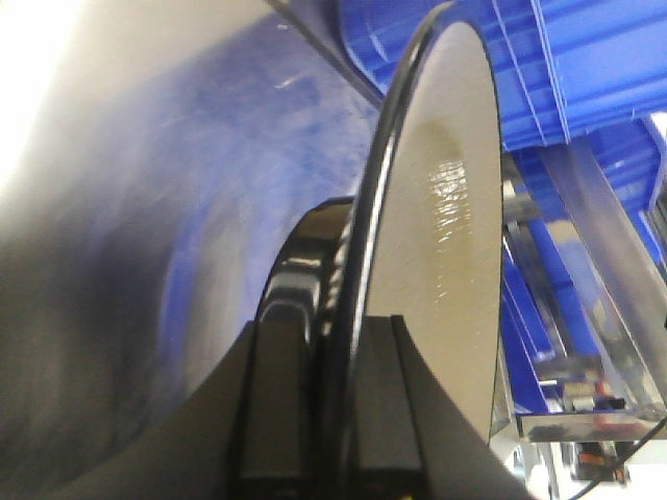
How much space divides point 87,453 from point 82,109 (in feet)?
0.48

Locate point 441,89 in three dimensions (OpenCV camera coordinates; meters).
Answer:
(0.039, -0.046, 0.168)

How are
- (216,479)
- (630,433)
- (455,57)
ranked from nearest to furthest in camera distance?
1. (216,479)
2. (455,57)
3. (630,433)

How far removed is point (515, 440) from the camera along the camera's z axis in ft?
2.43

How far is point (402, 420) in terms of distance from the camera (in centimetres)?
7.9

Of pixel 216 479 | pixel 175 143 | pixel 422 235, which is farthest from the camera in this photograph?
pixel 175 143

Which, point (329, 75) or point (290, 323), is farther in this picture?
point (329, 75)

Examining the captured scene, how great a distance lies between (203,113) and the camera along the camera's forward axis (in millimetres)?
298

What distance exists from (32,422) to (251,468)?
0.16 m

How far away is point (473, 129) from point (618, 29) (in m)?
0.36

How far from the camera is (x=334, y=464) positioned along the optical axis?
77mm

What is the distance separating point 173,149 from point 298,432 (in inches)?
8.78

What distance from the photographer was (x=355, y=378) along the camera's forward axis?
0.09m

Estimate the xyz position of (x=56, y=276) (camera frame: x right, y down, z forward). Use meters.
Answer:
(-0.105, 0.019, 0.206)

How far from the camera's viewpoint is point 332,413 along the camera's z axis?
0.08 m

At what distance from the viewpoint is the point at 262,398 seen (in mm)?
85

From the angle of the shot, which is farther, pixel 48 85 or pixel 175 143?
pixel 175 143

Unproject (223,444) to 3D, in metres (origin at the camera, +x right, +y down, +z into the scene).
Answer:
(-0.013, 0.030, 0.071)

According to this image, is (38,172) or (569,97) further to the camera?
(569,97)

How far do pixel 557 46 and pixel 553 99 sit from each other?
0.313 ft

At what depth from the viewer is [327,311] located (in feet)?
0.32

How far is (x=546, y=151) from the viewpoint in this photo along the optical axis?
0.80m

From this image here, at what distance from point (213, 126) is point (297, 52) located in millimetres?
138
